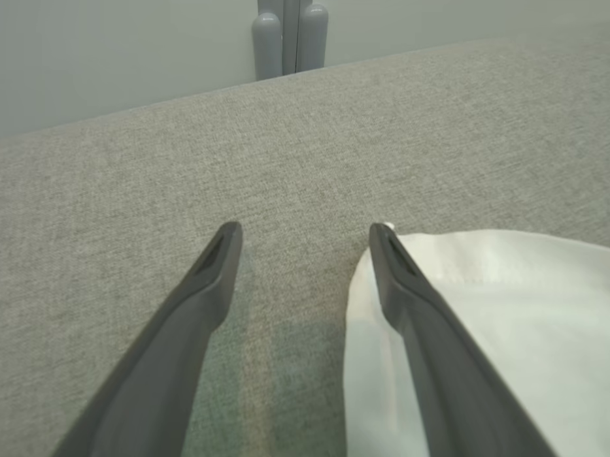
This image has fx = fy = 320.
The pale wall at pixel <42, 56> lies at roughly 35.1 centimeters from the camera.
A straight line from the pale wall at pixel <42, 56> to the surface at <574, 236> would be 52.4 centimeters long.
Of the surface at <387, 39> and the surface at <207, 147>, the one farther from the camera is the surface at <387, 39>.
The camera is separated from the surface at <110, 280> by 11.6 centimeters.
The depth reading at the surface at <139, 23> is 35.9 centimeters.
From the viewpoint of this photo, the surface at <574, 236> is 13.6 centimeters away.
